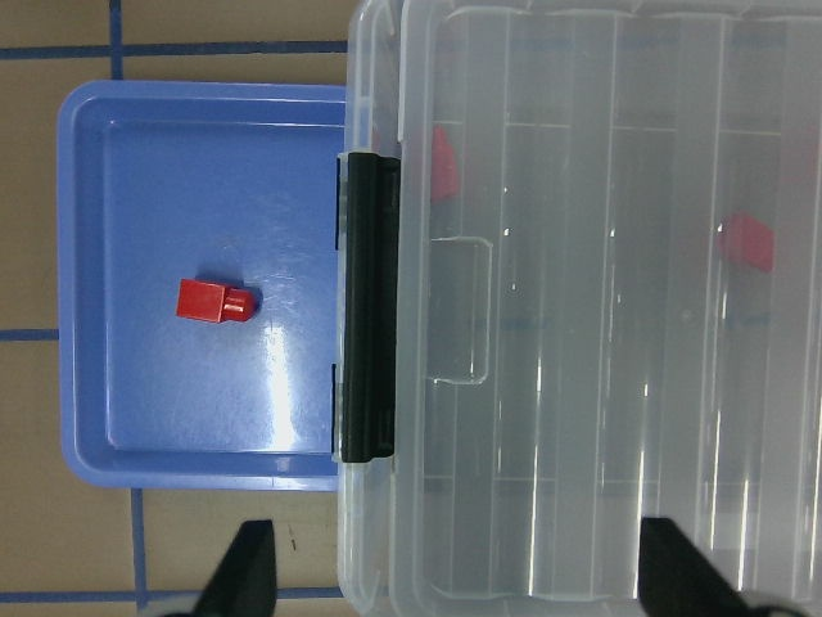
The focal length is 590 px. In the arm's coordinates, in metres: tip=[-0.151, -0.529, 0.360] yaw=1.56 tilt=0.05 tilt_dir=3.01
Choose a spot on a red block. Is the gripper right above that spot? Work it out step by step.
Red block: pixel (743, 238)
Going straight down, the gripper lands at: (433, 389)
Offset right in the picture ≈ 0.181 m
Offset up in the picture ≈ 0.088 m
Picture right, in the arm's axes = (cos(yaw), sin(yaw)) = (cos(1.56), sin(1.56)) = (0.011, 1.000)
Picture up, in the arm's axes = (-sin(yaw), cos(yaw)) = (-1.000, 0.011)
Move = offset right × picture right + offset up × picture up = 0.181 × (0.011, 1.000) + 0.088 × (-1.000, 0.011) = (-0.086, 0.182) m
Target = tip + move = (-0.151, -0.529) + (-0.086, 0.182) = (-0.237, -0.347) m
Length of the move = √((-0.086)² + 0.182²) = 0.201 m
Lined up (within 0.02 m)? 0.201 ≥ 0.02, so no
